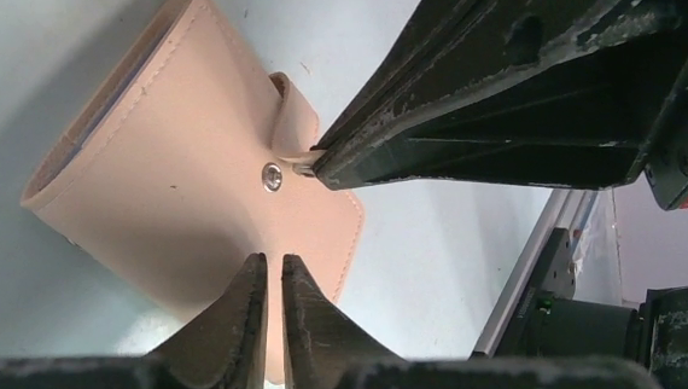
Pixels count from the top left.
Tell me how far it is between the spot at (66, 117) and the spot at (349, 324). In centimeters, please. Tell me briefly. Around 8.5 centimeters.
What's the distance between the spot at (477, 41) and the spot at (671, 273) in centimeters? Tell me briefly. Approximately 69.7 centimeters.
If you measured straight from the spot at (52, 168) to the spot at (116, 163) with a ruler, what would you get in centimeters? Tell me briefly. Estimated: 1.6 centimeters.
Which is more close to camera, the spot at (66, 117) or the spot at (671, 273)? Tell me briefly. Closer: the spot at (66, 117)
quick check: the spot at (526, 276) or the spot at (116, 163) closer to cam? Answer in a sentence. That's the spot at (116, 163).
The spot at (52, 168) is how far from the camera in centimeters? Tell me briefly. Estimated at 11.4 centimeters.
